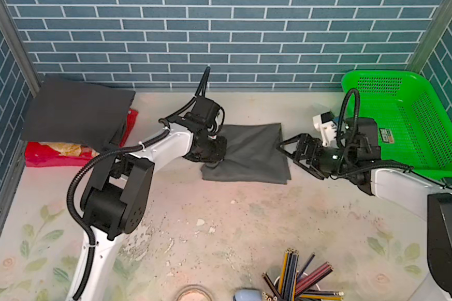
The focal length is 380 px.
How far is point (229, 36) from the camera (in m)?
1.11
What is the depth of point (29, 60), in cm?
116.7
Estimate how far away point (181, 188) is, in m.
1.01
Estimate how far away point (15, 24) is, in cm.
107.1
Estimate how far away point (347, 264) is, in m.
0.89
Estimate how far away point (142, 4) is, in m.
1.03
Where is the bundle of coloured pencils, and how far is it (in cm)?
(294, 291), 75.9 cm
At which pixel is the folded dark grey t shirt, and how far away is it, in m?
(78, 110), 1.012 m
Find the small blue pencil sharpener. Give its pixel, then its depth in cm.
(242, 298), 79.3 cm
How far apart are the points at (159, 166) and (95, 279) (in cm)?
21.4
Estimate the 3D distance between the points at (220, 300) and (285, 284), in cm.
16.1
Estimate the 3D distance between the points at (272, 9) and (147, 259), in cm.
72.2
